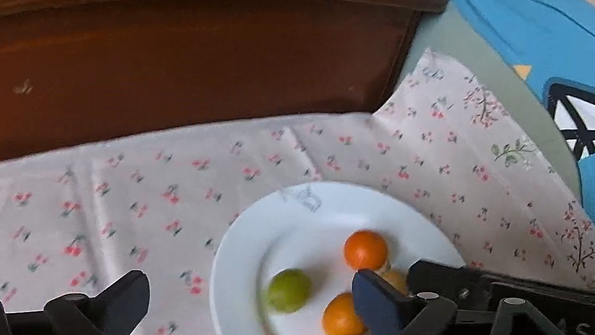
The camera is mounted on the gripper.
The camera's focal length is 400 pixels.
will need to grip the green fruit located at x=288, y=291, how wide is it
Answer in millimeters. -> 27
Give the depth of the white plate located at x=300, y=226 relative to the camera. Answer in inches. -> 11.9
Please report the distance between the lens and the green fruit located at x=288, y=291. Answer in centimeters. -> 24.4
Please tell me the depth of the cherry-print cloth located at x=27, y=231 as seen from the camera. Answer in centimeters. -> 26.2
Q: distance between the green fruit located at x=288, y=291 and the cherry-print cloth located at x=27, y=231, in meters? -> 0.194
